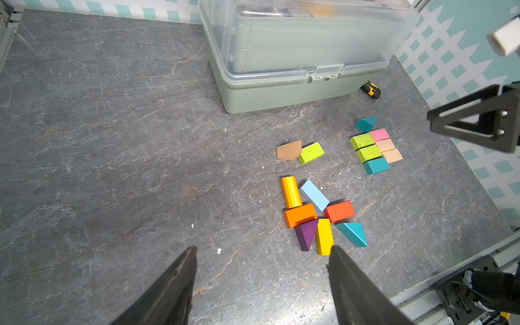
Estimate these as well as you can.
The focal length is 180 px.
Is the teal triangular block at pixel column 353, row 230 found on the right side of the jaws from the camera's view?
yes
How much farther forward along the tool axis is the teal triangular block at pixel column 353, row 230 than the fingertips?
18.5 cm
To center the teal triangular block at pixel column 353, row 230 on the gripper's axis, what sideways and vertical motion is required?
right by 17.1 cm; down by 18.2 cm
